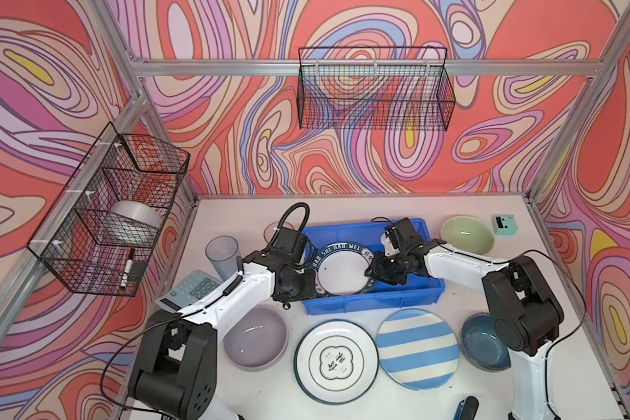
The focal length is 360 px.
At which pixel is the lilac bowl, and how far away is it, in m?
(259, 342), 0.869 m
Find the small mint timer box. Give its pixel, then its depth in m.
(505, 224), 1.135 m
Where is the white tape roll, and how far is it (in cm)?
(128, 221), 70.7 cm
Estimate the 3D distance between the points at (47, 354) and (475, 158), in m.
1.207
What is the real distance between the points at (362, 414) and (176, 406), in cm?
47.0
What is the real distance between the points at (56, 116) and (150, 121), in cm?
32.6
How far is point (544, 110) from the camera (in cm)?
105.5
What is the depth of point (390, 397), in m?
0.822
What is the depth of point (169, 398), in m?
0.444
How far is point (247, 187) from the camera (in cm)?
125.2
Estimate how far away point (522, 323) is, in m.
0.544
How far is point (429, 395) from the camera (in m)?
0.825
